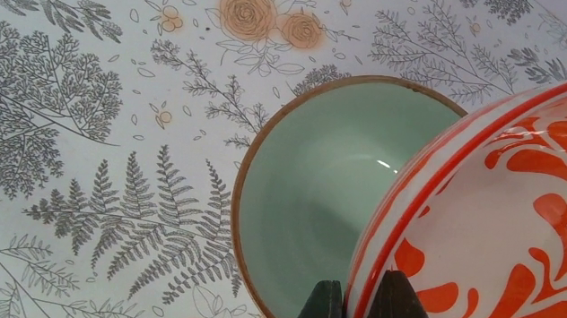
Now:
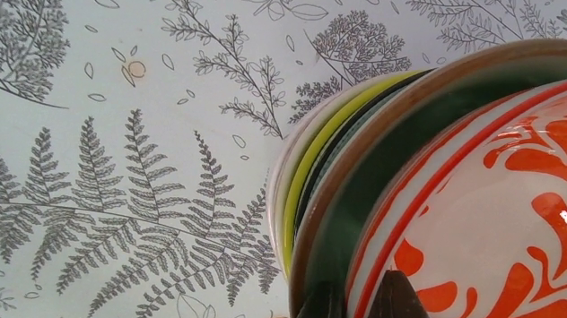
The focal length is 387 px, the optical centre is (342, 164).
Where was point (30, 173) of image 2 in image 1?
[93, 191]
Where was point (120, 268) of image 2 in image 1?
[151, 262]
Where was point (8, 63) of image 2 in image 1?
[84, 117]
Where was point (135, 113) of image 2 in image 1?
[164, 147]
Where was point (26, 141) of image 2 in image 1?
[92, 168]
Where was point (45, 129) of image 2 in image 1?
[104, 160]
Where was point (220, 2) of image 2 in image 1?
[223, 67]
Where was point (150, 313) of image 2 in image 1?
[172, 299]
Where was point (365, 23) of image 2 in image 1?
[335, 73]
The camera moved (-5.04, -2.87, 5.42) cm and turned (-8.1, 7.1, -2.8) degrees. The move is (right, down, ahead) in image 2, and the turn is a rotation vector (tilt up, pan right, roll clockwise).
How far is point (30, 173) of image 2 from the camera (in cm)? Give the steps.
In image 1: (93, 191)
Lens distortion: small
Without the rotation = (93, 191) rotated by (8.1, -7.1, 2.8) degrees = (18, 121)
Parallax in y = 121 - 173 = -52 px
Pixels from centre = 121 - 164 = -43 px
Depth = (focal length × move down - pixels from centre × move ahead) / parallax = (387 × (-2.87) - (-43) × 5.42) / (-52) = (-1110.69 - (-233.06)) / (-52) = -877.63 / (-52) = 16.9 cm
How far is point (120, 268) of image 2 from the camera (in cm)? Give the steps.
In image 1: (151, 262)
Lens distortion: small
Without the rotation = (151, 262) rotated by (8.1, -7.1, 2.8) degrees = (89, 199)
Parallax in y = 199 - 268 = -69 px
Pixels from centre = 199 - 164 = 35 px
Depth = (focal length × move down - pixels from centre × move ahead) / parallax = (387 × (-2.87) - 35 × 5.42) / (-69) = (-1110.69 - 189.7) / (-69) = -1300.39 / (-69) = 18.8 cm
